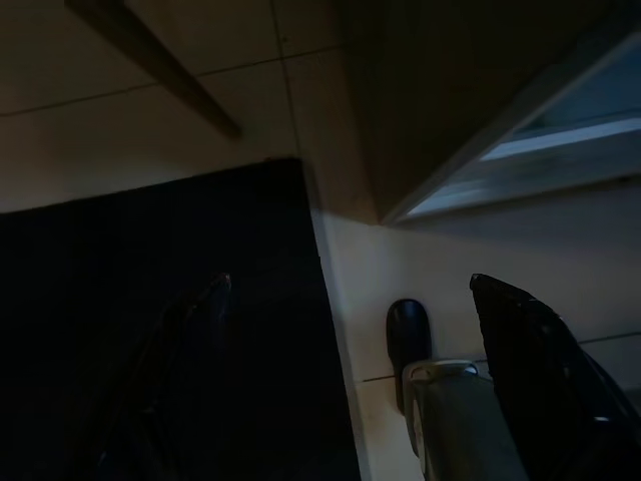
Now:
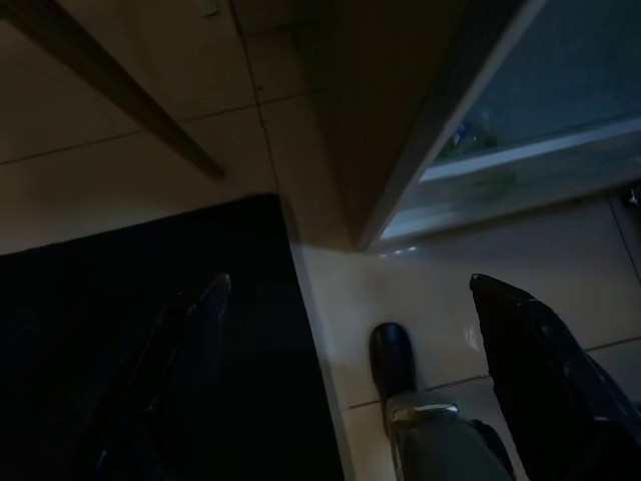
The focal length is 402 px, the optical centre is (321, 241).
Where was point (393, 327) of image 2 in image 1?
[411, 303]
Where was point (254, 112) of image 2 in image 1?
[277, 68]
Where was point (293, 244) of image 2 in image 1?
[315, 213]
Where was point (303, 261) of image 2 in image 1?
[324, 231]
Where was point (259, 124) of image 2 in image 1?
[282, 81]
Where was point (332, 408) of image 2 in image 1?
[346, 380]
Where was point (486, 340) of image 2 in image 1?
on the gripper
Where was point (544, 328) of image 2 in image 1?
on the gripper
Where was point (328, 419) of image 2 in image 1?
[341, 391]
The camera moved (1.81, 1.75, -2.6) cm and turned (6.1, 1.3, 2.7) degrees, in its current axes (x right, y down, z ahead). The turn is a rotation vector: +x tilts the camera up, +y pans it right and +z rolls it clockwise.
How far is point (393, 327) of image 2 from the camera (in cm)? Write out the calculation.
In image 1: (411, 303)
Lens distortion: small
With the camera's turn undone = (411, 303) rotated by (-6.1, -1.3, -2.7) degrees = (407, 343)
Parallax in y = 343 − 327 = 16 px
Pixels from centre = 343 − 241 = 102 px
Depth = (focal length × move down − pixels from centre × move ahead) ÷ parallax = (402 × 1.75 − 102 × (-2.6)) ÷ 16 = (703.5 − (-265.2)) ÷ 16 = 968.7 ÷ 16 = 60.5 cm
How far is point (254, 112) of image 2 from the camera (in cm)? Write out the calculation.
In image 1: (277, 68)
Lens distortion: small
With the camera's turn undone = (277, 68) rotated by (-6.1, -1.3, -2.7) degrees = (263, 119)
Parallax in x = 263 − 254 = 9 px, too small to triangulate
Depth ≈ 68.0 cm
